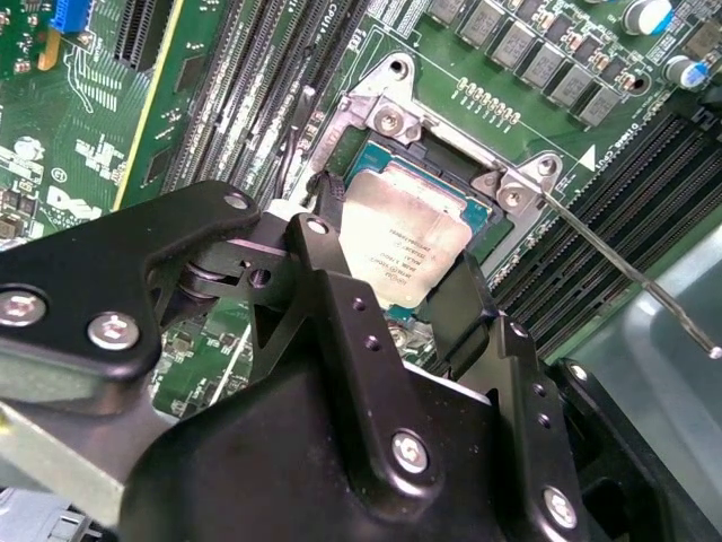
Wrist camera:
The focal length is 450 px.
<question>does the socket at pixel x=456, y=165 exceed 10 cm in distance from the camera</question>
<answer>yep</answer>
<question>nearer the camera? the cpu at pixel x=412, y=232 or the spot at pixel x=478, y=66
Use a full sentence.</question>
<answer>The nearer to the camera, of the cpu at pixel x=412, y=232 and the spot at pixel x=478, y=66, is the spot at pixel x=478, y=66.</answer>
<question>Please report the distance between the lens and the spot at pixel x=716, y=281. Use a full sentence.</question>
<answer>The spot at pixel x=716, y=281 is at a depth of 15 cm.</answer>
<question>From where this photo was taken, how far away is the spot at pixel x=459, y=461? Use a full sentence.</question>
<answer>In camera coordinates, the spot at pixel x=459, y=461 has a depth of 8 cm.</answer>
